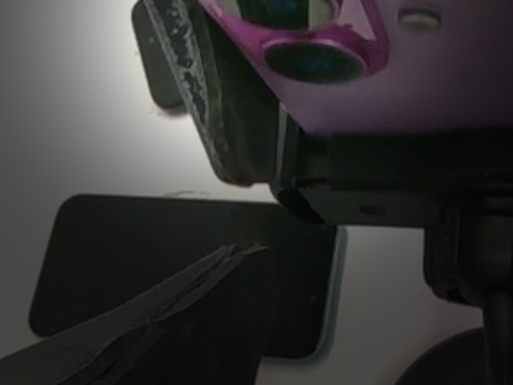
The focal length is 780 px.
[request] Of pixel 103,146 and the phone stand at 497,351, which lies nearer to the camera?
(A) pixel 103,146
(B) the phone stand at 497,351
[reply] (B) the phone stand at 497,351
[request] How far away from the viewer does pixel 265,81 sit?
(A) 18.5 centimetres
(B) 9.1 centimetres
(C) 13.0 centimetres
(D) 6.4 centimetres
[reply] (C) 13.0 centimetres
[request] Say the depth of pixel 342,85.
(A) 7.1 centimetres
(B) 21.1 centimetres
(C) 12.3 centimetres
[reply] (C) 12.3 centimetres
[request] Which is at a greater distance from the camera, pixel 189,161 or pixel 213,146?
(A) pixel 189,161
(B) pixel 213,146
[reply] (A) pixel 189,161
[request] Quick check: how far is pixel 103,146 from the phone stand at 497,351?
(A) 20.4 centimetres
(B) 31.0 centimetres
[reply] (B) 31.0 centimetres
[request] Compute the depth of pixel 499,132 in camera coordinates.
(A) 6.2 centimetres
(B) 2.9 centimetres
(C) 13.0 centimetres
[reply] (C) 13.0 centimetres
